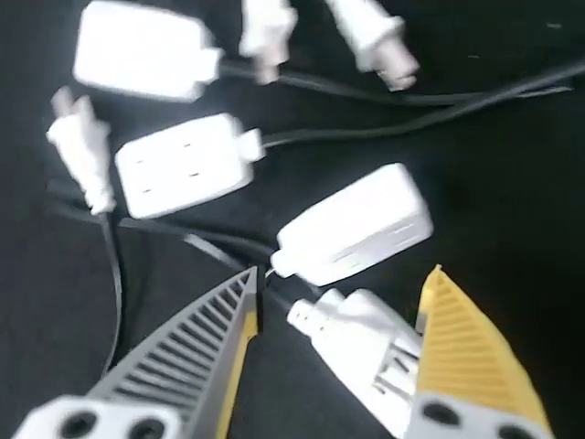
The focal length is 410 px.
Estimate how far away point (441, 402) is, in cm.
7.6
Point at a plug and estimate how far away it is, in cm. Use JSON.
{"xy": [78, 134], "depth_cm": 17.3}
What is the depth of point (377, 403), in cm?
14.7
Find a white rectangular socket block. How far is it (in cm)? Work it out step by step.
Position in the image: (186, 165)
Opposite edges: (179, 124), (202, 201)
Apparent size = √((202 - 179)² + (201 - 124)²) = 80 px
Real size ≈ 3.2 cm
Distance from the camera = focal length · real size / apparent size = 410 · 3.2 / 80 = 16.4 cm
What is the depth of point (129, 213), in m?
0.192
